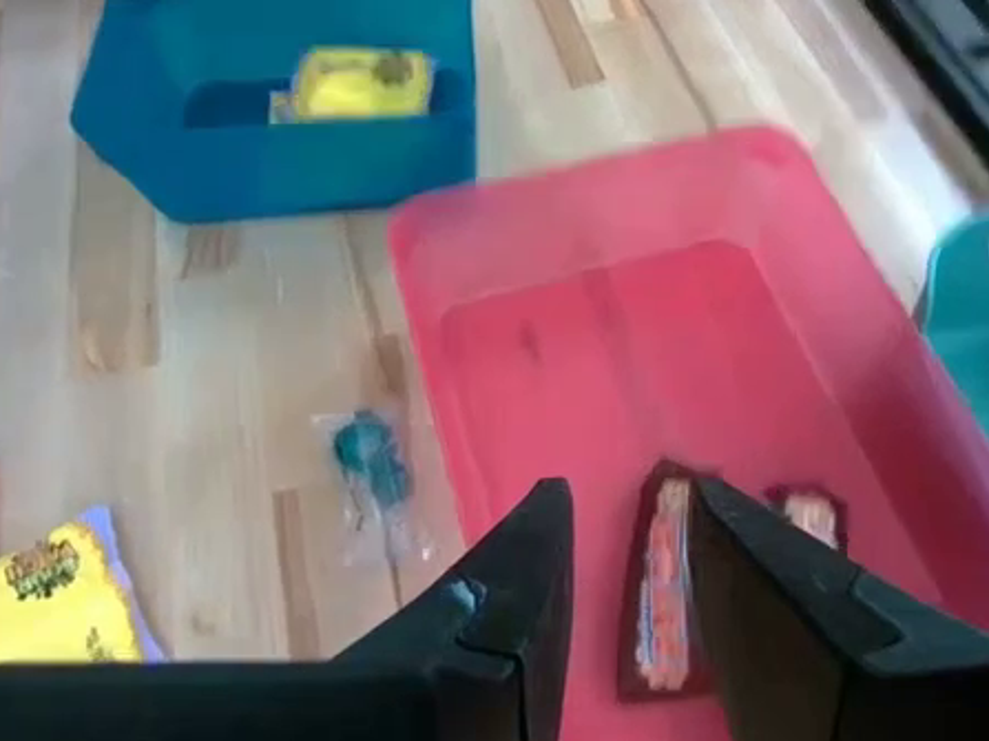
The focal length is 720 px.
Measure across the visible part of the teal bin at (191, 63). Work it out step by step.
True span ~ 18.1 cm
Opposite edges: (74, 111), (474, 111)
Span in the image = 474 - 74 = 400 px
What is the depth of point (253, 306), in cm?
35.5
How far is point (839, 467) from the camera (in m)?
0.318
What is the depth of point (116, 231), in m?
0.375
